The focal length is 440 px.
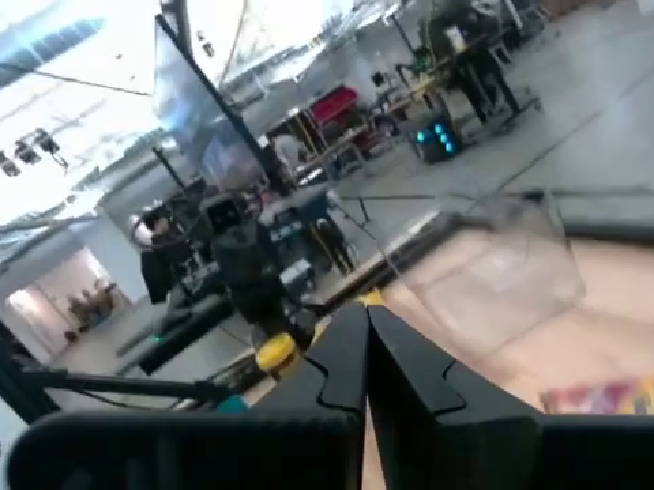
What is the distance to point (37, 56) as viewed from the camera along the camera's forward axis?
345.0cm

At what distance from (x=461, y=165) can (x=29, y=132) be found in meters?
3.670

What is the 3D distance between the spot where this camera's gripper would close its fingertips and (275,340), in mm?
429

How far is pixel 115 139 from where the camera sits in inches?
151.78

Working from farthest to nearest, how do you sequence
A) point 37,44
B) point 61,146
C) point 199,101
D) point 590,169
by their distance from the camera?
point 61,146, point 37,44, point 590,169, point 199,101

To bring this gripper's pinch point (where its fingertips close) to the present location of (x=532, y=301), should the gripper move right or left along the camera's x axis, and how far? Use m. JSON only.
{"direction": "right", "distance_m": 0.196}

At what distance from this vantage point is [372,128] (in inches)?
164.51

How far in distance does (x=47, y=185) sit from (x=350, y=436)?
14.485 feet

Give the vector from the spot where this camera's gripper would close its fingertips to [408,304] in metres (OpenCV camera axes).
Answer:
(0.109, 0.068, 0.545)

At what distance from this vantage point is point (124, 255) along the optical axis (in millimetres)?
3868

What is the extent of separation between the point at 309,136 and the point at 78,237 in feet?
7.240

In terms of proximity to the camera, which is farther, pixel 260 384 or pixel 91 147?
pixel 91 147

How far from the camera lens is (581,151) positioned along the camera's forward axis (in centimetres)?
303.7

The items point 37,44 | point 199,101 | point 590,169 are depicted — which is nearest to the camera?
point 199,101

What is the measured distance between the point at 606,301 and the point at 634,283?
31mm

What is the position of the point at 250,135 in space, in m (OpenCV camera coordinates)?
(-0.198, -0.282, 1.141)

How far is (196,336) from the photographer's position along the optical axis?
1.247 meters

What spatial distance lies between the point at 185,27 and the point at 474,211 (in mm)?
3669

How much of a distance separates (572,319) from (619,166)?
263.1cm

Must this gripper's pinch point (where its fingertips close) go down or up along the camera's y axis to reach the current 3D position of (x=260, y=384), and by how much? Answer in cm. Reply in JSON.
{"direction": "down", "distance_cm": 20.7}

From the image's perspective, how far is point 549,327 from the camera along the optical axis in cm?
43.4

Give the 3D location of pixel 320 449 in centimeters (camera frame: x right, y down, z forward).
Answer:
(-0.1, 1.6, 3.5)

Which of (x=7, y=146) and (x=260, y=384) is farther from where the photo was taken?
(x=7, y=146)

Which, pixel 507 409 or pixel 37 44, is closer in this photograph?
pixel 507 409

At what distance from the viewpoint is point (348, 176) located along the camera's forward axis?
420.1 centimetres

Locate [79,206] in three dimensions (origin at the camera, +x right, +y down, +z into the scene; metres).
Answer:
(-2.122, -0.333, 3.782)

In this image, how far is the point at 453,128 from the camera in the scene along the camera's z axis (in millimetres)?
4069
